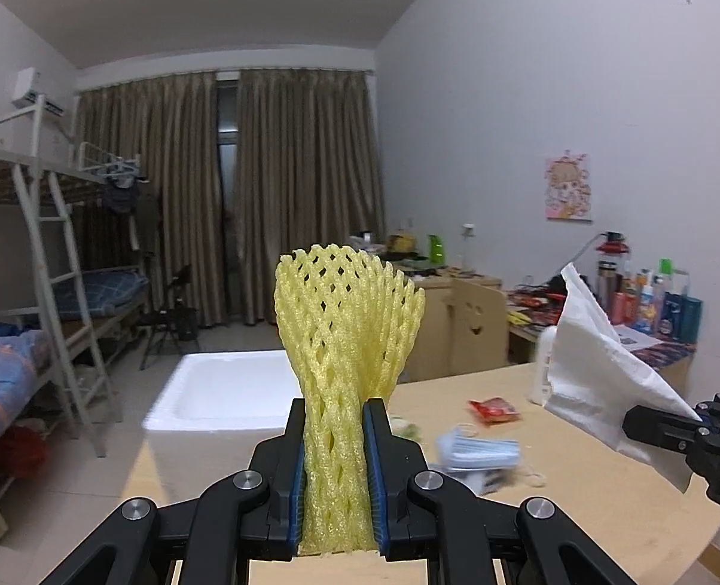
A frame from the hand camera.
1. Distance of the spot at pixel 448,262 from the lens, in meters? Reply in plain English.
The z-distance from the camera to the spot at pixel 448,262 is 2.630 m.
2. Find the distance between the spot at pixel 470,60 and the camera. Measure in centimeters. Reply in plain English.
The z-distance from the camera to the spot at pixel 470,60 is 200.4 cm.
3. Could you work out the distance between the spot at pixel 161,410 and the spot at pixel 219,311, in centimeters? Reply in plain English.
A straight line from the spot at pixel 161,410 to the spot at pixel 219,311 would be 358.3 cm long.
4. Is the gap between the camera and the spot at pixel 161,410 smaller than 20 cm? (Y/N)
N
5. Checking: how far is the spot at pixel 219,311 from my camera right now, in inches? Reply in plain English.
The estimated depth of the spot at pixel 219,311 from the camera is 142.0 in.
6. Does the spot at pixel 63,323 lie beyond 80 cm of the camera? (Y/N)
Y
